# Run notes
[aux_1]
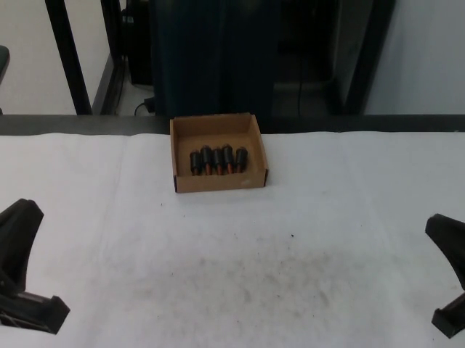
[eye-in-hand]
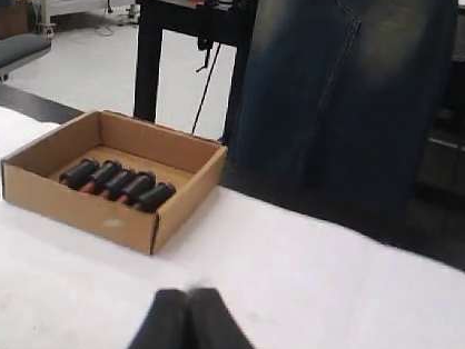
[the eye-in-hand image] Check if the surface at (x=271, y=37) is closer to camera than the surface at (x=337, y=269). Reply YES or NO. NO.
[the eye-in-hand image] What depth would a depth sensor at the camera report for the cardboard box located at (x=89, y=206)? Approx. 17.3 inches.
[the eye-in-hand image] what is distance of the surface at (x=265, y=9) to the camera Approx. 41.1 inches.
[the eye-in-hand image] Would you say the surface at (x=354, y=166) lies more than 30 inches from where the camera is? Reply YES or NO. YES.
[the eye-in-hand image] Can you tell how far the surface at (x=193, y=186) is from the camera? Approx. 18.9 inches.
